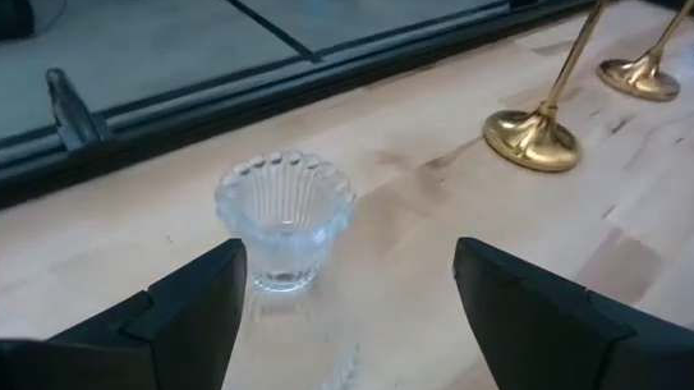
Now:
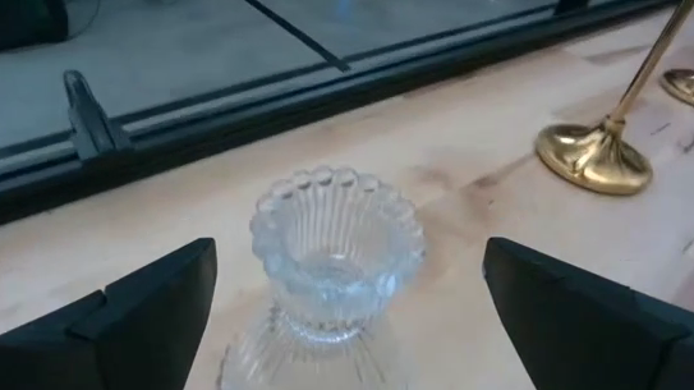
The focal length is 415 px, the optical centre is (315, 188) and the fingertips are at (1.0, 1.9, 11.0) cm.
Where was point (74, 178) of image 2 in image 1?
[65, 167]
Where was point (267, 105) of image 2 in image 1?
[242, 97]
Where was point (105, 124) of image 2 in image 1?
[90, 118]
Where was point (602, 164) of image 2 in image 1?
[540, 145]
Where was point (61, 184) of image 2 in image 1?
[53, 173]
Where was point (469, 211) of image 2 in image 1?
[422, 189]
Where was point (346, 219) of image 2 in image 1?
[294, 192]
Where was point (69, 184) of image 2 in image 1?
[60, 172]
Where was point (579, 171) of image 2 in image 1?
[522, 153]
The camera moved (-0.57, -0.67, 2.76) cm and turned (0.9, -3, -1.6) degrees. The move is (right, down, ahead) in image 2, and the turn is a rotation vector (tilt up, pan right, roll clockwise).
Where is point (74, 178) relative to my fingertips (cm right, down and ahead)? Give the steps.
In image 1: (65, 167)
Lens distortion: small, but the shift is too small to rely on once the turn is undone
Estimated depth ≈ 21.7 cm
Right of the camera = (x - centre x) * depth / focal length = (74 - 315) * 21.7 / 415 = -12.6 cm
Down from the camera = (y - centre y) * depth / focal length = (178 - 188) * 21.7 / 415 = -0.5 cm
From the fingertips = (right, down, depth) - fingertips = (-12.6, -0.5, 21.7) - (1.0, 1.9, 11.0) = (-13.6, -2.4, 10.7) cm
Would the fingertips close on that exact spot? no
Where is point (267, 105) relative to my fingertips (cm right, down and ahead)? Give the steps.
In image 1: (242, 97)
Lens distortion: small
With the camera's turn undone = (242, 97) rotated by (-0.9, 3, 1.6) degrees = (267, 103)
Disparity in y = 103 - 105 = -2 px, too small to triangulate
Estimated depth ≈ 27.5 cm
Right of the camera = (x - centre x) * depth / focal length = (267 - 315) * 27.5 / 415 = -3.2 cm
Down from the camera = (y - centre y) * depth / focal length = (105 - 188) * 27.5 / 415 = -5.5 cm
From the fingertips = (right, down, depth) - fingertips = (-3.2, -5.5, 27.5) - (1.0, 1.9, 11.0) = (-4.2, -7.4, 16.5) cm
Would the fingertips close on that exact spot? no
